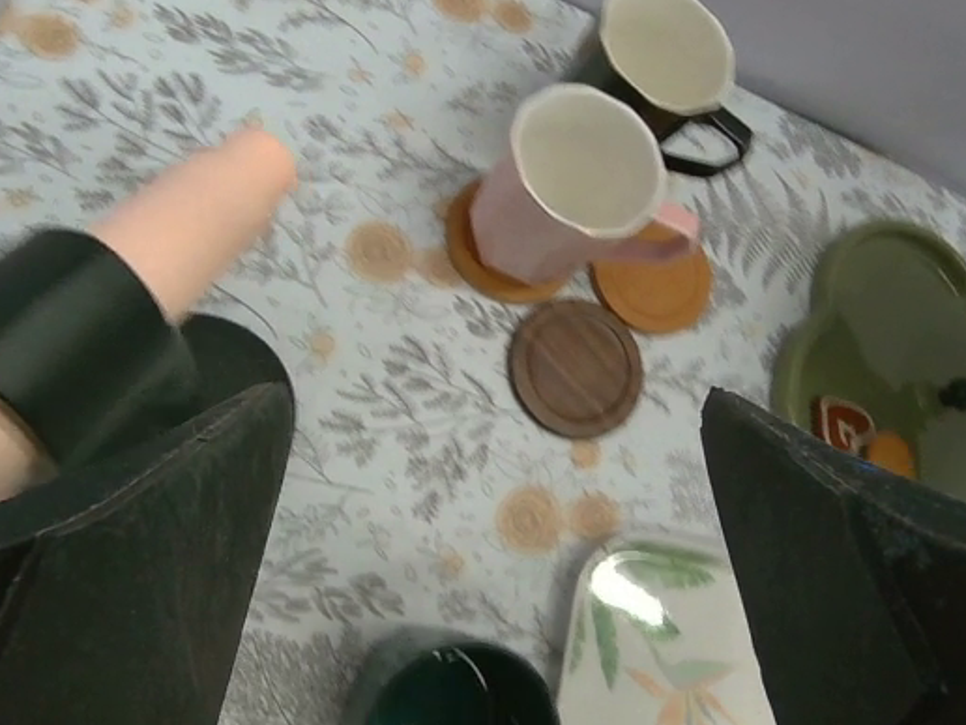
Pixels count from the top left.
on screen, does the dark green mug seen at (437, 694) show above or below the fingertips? In the image, the dark green mug seen at (437, 694) is below the fingertips.
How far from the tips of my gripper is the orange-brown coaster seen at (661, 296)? 36.0 cm in a straight line.
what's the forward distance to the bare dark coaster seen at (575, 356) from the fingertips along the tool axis I'd say 19.4 cm.
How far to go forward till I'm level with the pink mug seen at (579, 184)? 23.4 cm forward.
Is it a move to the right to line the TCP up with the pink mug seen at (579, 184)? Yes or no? Yes.
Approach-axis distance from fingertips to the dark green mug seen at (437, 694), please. 0.7 cm or so.
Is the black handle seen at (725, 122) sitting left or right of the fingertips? For the black handle seen at (725, 122), it's right.
